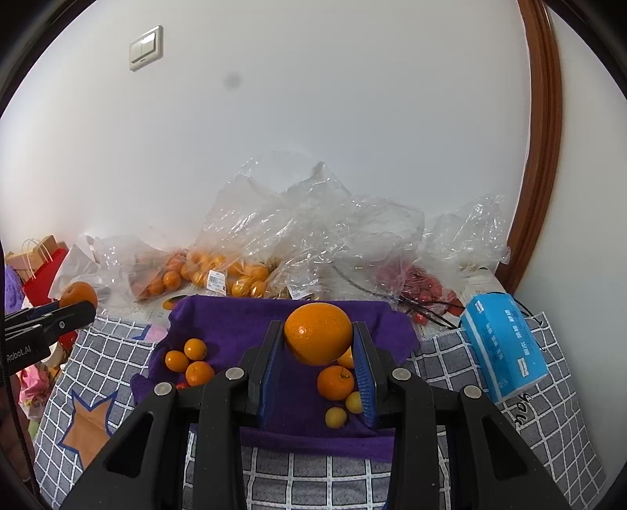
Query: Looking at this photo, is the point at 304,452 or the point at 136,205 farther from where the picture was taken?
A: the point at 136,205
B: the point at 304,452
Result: A: the point at 136,205
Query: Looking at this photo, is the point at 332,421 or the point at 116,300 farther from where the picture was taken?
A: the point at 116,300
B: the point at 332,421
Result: A: the point at 116,300
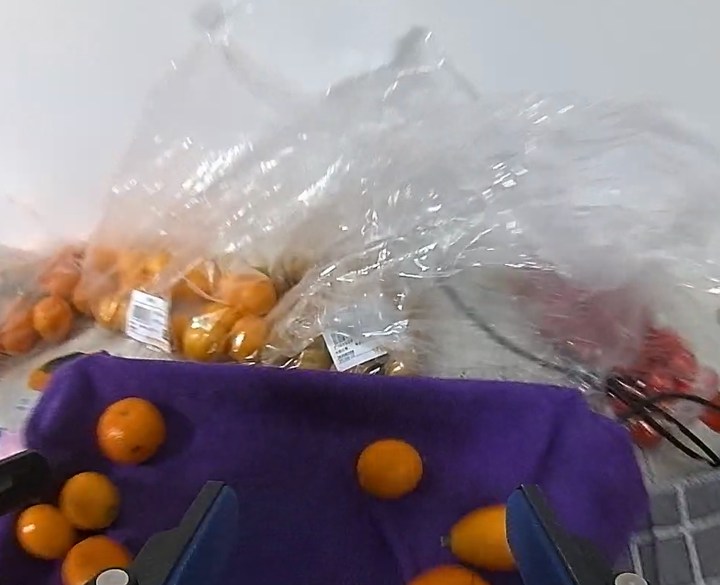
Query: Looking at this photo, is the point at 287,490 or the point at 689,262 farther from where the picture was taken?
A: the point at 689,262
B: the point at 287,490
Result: A: the point at 689,262
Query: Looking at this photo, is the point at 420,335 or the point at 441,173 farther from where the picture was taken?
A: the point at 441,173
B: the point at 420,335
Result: B: the point at 420,335
